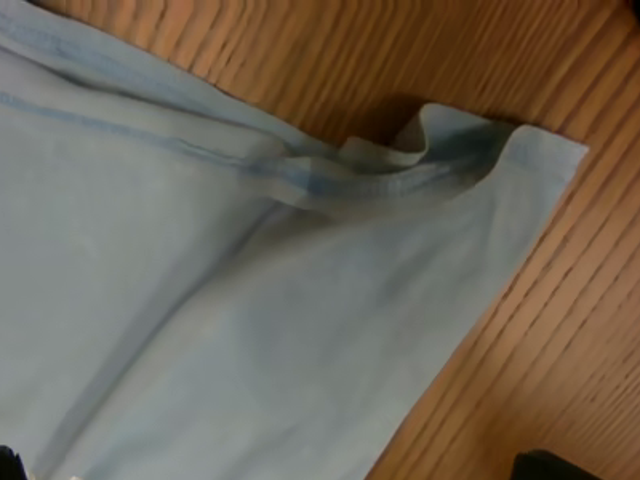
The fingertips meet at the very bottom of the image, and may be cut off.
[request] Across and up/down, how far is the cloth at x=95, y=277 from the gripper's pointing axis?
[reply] 8.1 centimeters to the left, 2.7 centimeters down.
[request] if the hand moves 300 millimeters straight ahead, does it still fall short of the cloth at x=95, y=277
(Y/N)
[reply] N.
